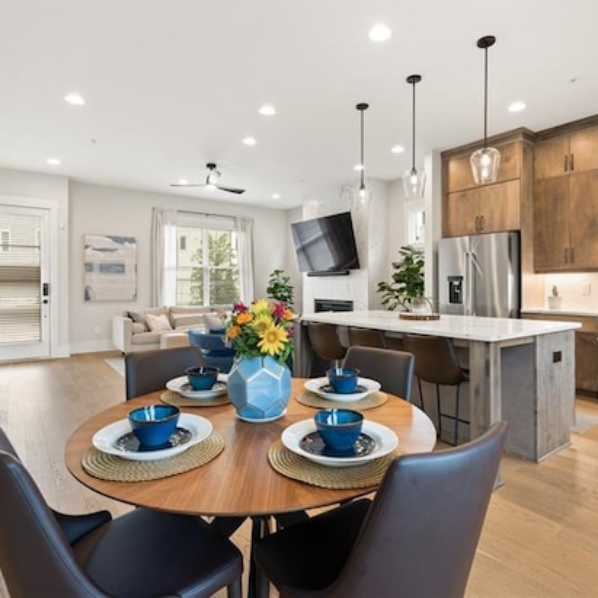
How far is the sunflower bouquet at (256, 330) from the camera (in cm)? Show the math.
Edges: (226, 329), (292, 329)
Physical size ≈ 20.5 cm
Size in pixels = 292 - 226 = 66 px
Focal length ≈ 430 px
Distance from the camera = focal length × physical size / size in pixels = 430 × 20.5 / 66 = 133.6 cm
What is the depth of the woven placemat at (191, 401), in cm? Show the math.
Edges: (159, 398), (230, 402)
Physical size ≈ 25.9 cm
Size in pixels = √((230 - 159)² + (402 - 398)²) = 71 px
Distance from the camera = focal length × physical size / size in pixels = 430 × 25.9 / 71 = 156.9 cm
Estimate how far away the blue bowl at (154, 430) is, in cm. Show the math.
Edges: (128, 416), (180, 416)
Physical size ≈ 13.1 cm
Size in pixels = 180 - 128 = 52 px
Distance from the camera = focal length × physical size / size in pixels = 430 × 13.1 / 52 = 108.3 cm
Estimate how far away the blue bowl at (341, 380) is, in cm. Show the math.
Edges: (327, 376), (359, 376)
Physical size ≈ 12.0 cm
Size in pixels = 359 - 327 = 32 px
Distance from the camera = focal length × physical size / size in pixels = 430 × 12.0 / 32 = 161.2 cm
